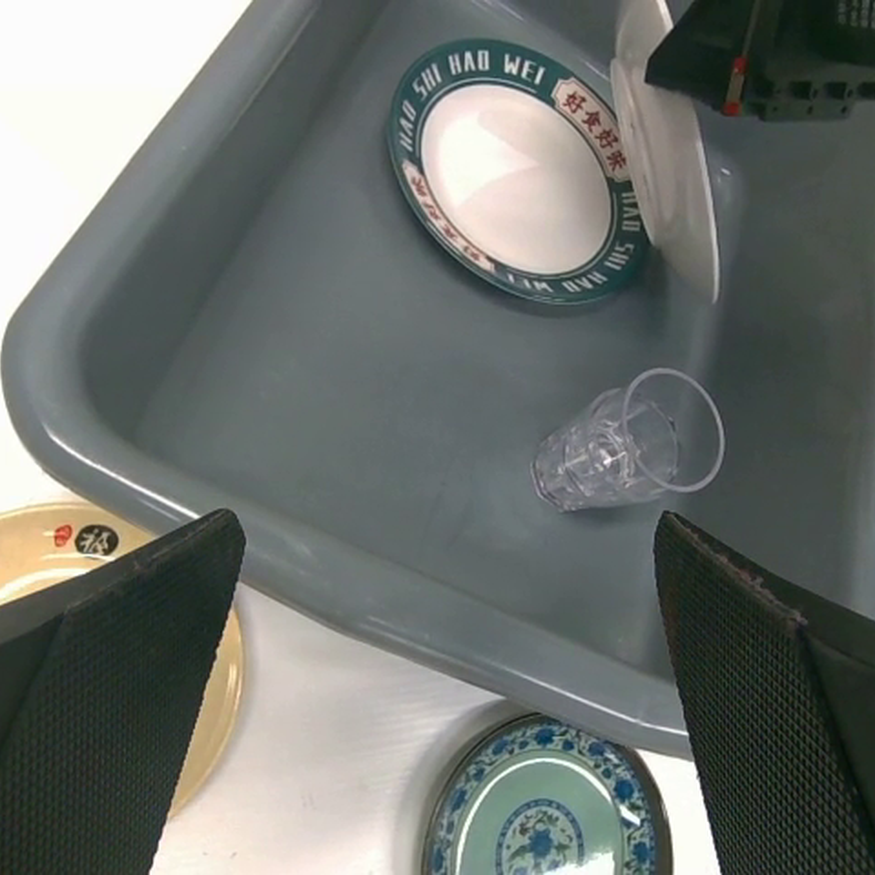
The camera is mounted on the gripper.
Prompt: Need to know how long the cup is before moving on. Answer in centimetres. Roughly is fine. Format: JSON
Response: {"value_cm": 11}

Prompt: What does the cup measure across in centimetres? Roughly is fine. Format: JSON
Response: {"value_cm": 6}

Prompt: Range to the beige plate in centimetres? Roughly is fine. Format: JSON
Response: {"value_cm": 31}

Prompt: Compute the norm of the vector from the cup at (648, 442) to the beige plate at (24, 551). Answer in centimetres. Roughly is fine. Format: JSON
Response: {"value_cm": 30}

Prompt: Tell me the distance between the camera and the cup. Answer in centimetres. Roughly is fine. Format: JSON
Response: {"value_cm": 39}

